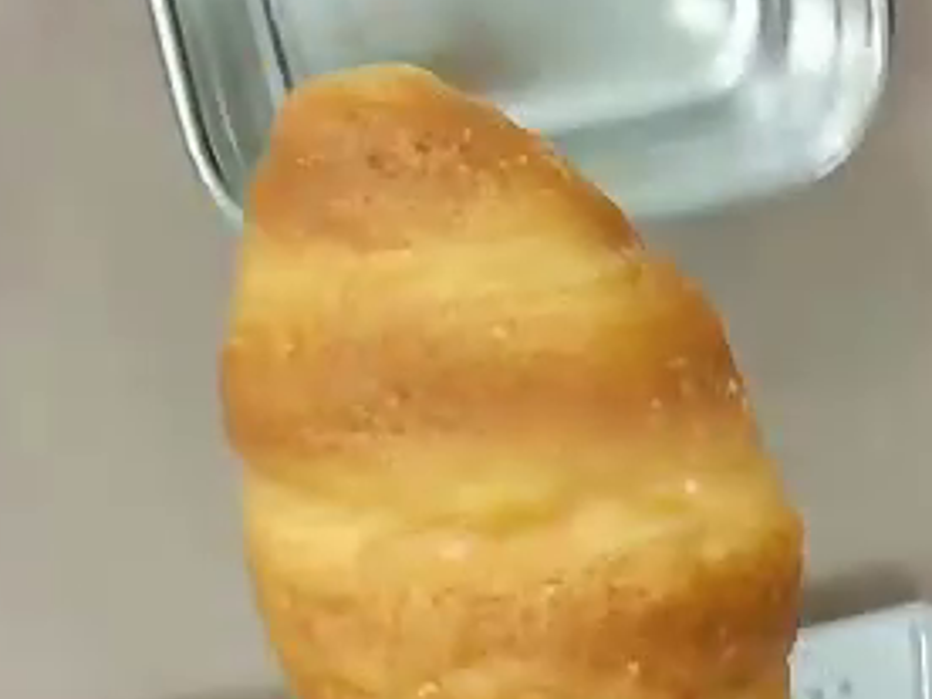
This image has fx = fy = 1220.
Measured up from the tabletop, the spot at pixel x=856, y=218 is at 0.000 m.
